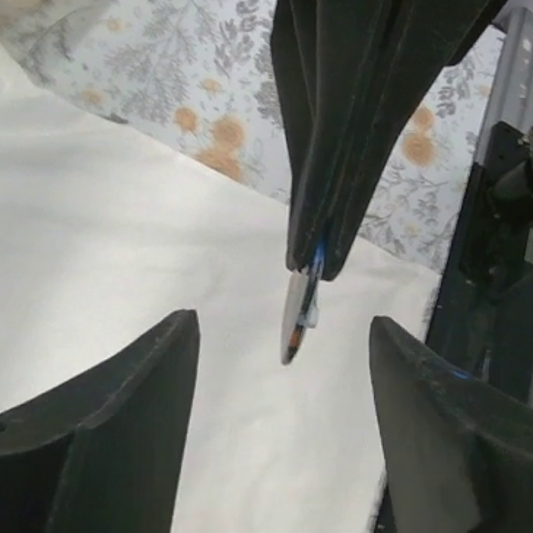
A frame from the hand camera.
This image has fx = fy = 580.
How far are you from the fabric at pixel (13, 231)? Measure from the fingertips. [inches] 13.3
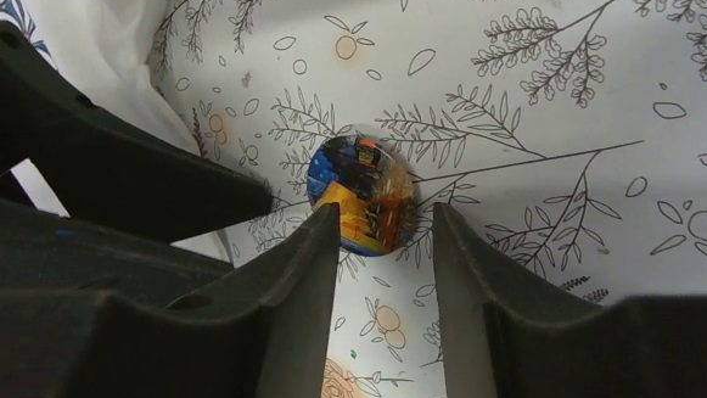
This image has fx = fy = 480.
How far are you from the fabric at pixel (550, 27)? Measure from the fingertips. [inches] 2.8
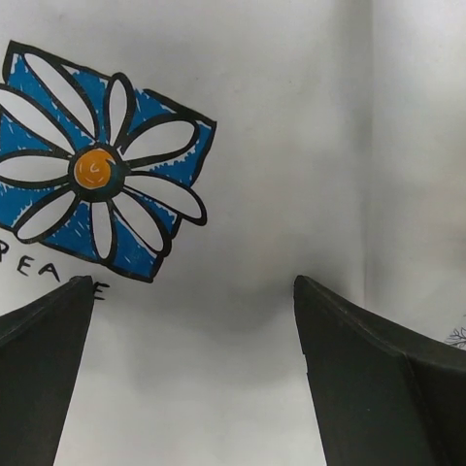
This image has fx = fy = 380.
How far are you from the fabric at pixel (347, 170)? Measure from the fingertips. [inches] 2.8
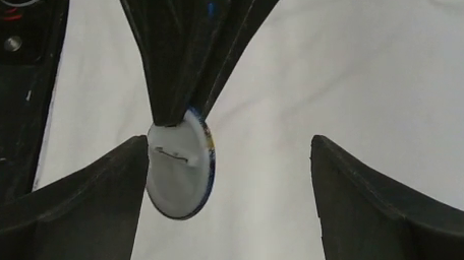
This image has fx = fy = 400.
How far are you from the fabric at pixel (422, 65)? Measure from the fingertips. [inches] 14.4
